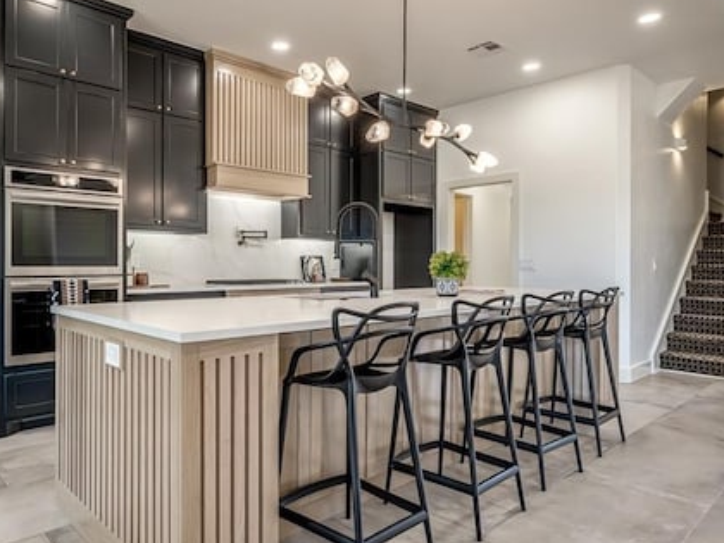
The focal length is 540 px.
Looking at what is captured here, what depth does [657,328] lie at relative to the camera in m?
6.31

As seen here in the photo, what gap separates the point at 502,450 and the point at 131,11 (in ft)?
13.3

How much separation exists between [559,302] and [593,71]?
3448 millimetres

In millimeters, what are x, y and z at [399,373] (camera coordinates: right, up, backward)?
(130, -380, -2013)

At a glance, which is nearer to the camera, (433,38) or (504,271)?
(433,38)

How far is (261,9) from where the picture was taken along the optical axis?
4050mm

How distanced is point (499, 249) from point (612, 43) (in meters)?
4.13

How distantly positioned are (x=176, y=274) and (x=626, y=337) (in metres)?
4.45

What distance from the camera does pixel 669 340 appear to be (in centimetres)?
643

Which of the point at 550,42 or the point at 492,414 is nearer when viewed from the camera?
the point at 492,414

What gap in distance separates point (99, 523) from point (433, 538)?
4.42ft

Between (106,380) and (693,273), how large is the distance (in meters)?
7.53

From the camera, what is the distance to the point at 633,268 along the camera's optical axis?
18.1ft

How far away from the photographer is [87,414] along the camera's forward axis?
6.94 feet

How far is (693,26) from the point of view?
4.65 m

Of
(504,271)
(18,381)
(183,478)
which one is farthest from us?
(504,271)

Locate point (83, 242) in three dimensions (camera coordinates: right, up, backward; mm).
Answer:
(-2013, 211, -3684)

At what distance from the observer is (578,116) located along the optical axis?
575 centimetres

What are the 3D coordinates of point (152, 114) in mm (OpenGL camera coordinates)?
(-1817, 1352, -4474)

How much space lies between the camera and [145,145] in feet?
14.5

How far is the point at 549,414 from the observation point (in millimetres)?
3515

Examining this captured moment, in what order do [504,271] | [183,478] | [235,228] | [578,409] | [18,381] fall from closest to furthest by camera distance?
[183,478] → [18,381] → [578,409] → [235,228] → [504,271]
